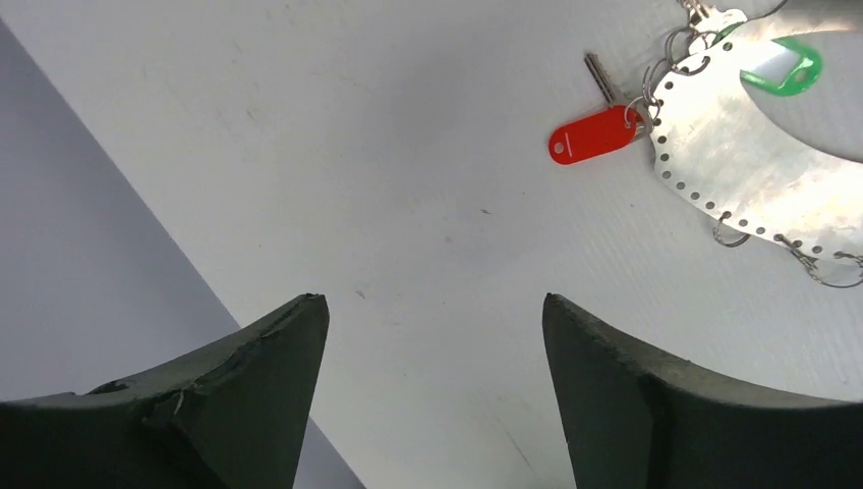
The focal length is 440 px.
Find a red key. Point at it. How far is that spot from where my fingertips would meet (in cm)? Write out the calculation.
Where the fingertips would meet: pixel (432, 303), depth ≈ 14.9 cm
Red key: pixel (597, 134), depth ≈ 24.8 cm
Ahead = object depth - fingertip depth = 24.8 - 14.9 = 9.9 cm
Right of the fingertips ≈ 9.2 cm
Down from the fingertips ≈ -8.2 cm
Distance = √(ahead² + right² + down²) = √(9.9² + 9.2² + (-8.2)²) = 15.8 cm
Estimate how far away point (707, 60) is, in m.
0.22
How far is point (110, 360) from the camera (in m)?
0.39
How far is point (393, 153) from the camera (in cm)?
30.5
